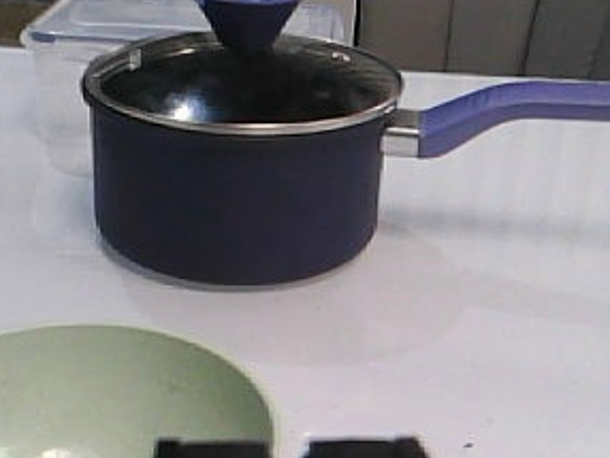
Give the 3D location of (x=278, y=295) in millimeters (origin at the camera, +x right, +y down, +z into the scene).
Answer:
(-14, 34, 540)

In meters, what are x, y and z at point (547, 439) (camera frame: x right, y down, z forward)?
(0.101, 0.088, 0.443)

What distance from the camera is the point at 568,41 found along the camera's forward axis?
5.104 ft

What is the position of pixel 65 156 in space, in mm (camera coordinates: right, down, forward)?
(-160, -48, 695)

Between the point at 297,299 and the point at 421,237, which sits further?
the point at 421,237

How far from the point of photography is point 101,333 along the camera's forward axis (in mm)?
399

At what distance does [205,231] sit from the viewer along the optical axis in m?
0.525

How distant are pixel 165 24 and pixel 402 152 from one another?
21.2 centimetres

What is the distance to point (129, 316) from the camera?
1.674ft

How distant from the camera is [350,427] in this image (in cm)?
44.3

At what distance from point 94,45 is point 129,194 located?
0.165m

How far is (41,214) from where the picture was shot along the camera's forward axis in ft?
1.999

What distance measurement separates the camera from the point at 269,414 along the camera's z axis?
352 millimetres

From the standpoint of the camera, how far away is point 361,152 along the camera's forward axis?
0.537 meters

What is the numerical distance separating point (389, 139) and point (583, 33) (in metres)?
1.053

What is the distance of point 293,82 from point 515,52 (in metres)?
1.134

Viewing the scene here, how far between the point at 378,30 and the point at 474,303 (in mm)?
1080

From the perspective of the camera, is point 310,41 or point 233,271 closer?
point 233,271

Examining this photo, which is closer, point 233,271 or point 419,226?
point 233,271

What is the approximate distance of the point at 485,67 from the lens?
163.3 cm

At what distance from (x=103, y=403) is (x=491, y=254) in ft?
0.904
